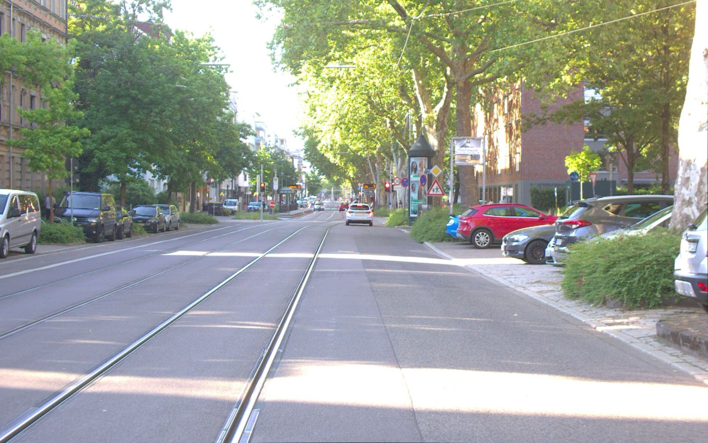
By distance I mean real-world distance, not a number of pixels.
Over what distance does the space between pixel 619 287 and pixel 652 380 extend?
20.5ft

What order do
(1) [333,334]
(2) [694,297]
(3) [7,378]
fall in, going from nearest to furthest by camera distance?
(3) [7,378], (1) [333,334], (2) [694,297]

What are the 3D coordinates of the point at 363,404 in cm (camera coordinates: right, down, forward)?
(9, 140, 948)

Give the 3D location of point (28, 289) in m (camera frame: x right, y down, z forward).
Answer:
(-5.45, 1.21, 21.32)

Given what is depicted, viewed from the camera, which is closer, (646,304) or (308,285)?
(646,304)

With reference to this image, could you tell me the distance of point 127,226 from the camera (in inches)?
2070

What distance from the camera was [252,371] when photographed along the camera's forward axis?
11.4m

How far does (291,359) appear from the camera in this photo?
12.2 m

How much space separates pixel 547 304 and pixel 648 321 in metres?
3.67

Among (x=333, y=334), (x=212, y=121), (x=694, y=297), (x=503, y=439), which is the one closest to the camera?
(x=503, y=439)

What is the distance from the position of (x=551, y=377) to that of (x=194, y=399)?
139 inches

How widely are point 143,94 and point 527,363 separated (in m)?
49.8

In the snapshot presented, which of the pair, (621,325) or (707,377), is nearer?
(707,377)

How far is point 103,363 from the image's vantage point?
11.9 meters

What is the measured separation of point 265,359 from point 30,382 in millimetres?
2471

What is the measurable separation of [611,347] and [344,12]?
107 feet

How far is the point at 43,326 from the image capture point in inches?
596

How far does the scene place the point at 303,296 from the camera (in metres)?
20.3

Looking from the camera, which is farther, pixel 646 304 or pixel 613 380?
pixel 646 304

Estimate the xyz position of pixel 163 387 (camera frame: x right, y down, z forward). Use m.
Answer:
(-1.53, 1.37, 10.28)

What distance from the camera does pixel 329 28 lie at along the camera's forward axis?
47097 millimetres

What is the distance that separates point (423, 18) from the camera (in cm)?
5753

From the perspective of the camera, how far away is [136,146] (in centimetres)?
5962
